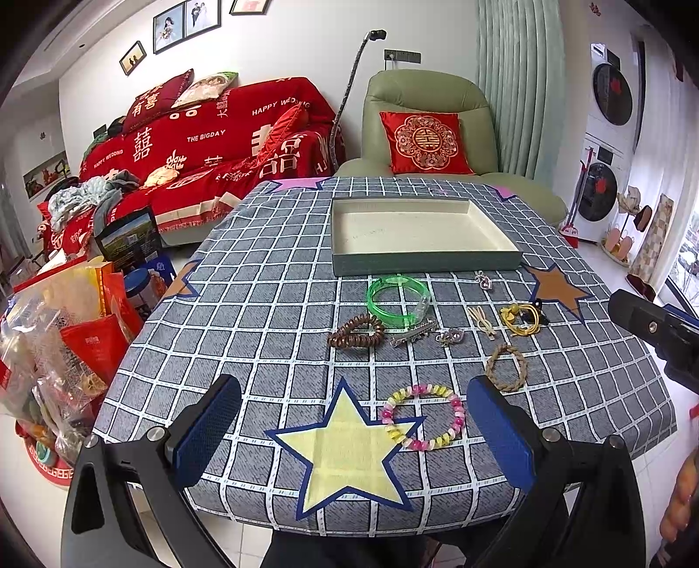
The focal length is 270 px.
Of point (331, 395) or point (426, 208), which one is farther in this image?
point (426, 208)

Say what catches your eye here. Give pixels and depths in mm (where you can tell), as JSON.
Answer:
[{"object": "pastel bead bracelet", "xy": [422, 415]}, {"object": "red sofa", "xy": [210, 144], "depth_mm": 1389}, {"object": "green armchair", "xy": [426, 91], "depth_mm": 1103}, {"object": "yellow cord tie", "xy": [520, 316]}, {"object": "silver clip", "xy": [415, 332], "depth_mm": 274}, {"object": "braided tan ring", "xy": [507, 367]}]

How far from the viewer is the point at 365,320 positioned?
0.925ft

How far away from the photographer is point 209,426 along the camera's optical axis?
0.076m

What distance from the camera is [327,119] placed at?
1.419 m

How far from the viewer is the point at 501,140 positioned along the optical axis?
1199mm

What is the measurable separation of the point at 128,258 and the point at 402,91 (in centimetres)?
145.1

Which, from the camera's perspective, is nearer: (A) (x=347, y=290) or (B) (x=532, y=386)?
(B) (x=532, y=386)

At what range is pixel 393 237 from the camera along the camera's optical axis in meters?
0.427

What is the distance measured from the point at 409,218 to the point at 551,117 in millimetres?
1124

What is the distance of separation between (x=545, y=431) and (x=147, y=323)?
1.335 feet

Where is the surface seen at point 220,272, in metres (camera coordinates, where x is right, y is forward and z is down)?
(-0.200, 0.373, -0.041)

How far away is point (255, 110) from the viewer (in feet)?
4.338

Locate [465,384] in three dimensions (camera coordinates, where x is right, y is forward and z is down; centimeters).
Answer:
(10.7, 23.2, 8.1)

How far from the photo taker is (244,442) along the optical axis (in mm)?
191

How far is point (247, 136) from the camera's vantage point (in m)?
1.389

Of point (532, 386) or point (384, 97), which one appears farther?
point (384, 97)

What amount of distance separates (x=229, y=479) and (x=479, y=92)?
1.853 meters
